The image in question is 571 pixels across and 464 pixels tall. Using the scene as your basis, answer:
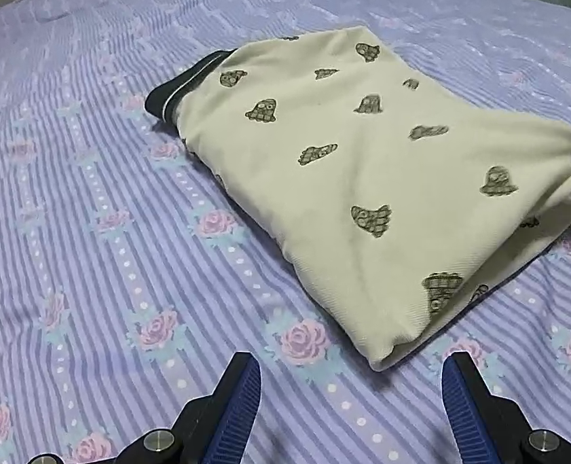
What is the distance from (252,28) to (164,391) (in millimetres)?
438

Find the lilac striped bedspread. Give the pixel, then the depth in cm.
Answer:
(37, 229), 24.0 cm

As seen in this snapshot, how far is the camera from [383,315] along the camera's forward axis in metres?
0.158

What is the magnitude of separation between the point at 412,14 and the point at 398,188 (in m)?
0.388

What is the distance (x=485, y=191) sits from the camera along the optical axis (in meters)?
0.180

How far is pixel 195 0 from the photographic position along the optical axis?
23.13 inches

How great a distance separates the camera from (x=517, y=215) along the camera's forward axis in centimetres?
16.9

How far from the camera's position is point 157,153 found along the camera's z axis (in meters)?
0.274

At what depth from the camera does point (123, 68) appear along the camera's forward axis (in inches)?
16.28

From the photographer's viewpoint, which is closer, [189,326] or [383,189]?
[189,326]

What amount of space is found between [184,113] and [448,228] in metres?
0.191

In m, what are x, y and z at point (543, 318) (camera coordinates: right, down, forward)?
(0.119, 0.040, 0.165)

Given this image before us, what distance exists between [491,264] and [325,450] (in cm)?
11.6

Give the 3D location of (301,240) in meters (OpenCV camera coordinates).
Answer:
(0.007, 0.004, 0.184)

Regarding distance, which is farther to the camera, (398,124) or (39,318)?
(398,124)

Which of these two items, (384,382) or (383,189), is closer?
(384,382)

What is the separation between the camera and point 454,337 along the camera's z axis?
167mm

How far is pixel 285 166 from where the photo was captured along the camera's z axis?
0.724 feet
